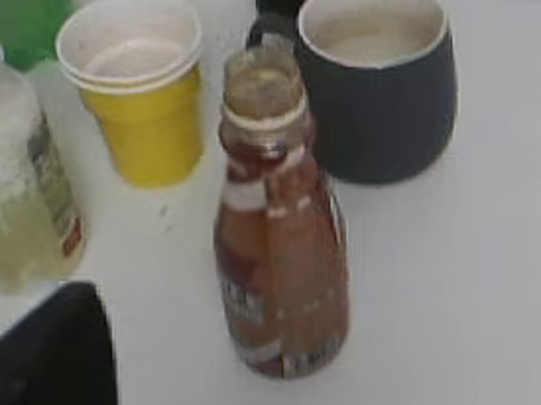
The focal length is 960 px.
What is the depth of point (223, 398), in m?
0.43
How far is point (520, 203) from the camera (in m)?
0.51
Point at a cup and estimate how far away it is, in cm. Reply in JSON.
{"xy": [130, 48], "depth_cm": 51.8}
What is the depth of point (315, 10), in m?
0.51
